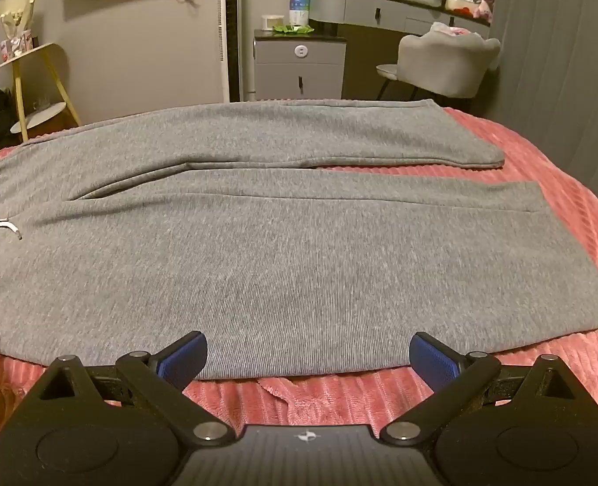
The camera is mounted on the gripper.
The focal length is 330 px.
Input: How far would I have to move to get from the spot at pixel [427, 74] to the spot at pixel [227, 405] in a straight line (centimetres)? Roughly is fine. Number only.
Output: 139
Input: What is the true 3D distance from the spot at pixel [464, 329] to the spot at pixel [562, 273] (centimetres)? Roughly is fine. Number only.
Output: 17
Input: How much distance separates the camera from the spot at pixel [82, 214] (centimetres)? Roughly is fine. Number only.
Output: 30
